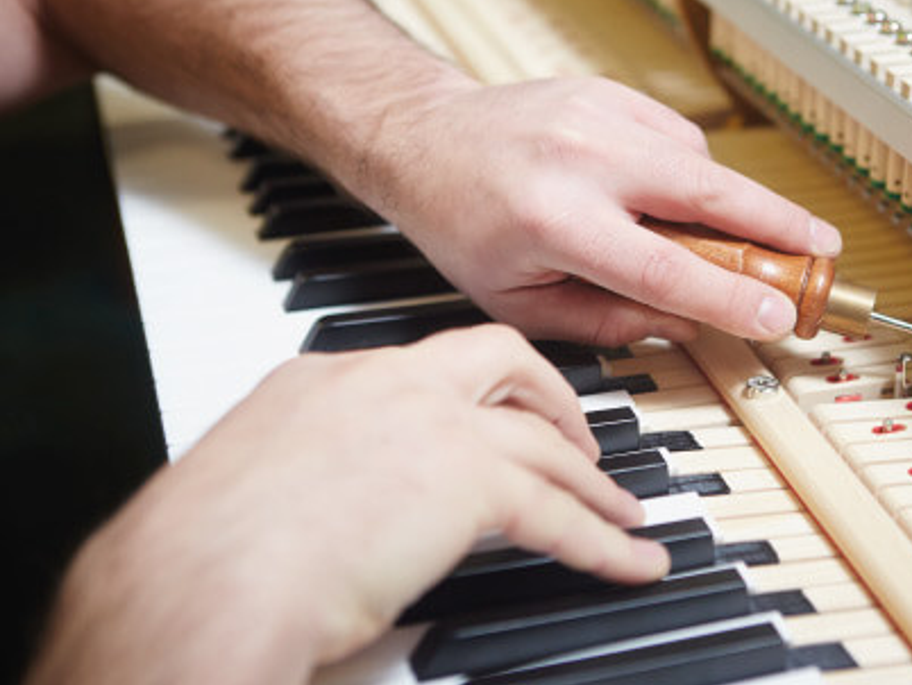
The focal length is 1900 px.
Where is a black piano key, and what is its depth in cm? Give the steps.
Pixel: (575, 624)
Edges: (411, 656), (747, 593)
Span in pixels = √((747 - 411)² + (656 - 593)²) = 342 px
Actual span ≈ 8.7 cm
Distance = focal length · actual span / span in pixels = 1900 · 8.7 / 342 = 48.3 cm
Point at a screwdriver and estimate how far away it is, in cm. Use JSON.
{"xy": [824, 291], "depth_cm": 54.9}
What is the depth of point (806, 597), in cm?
49.9
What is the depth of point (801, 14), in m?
0.631
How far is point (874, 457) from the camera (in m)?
0.540
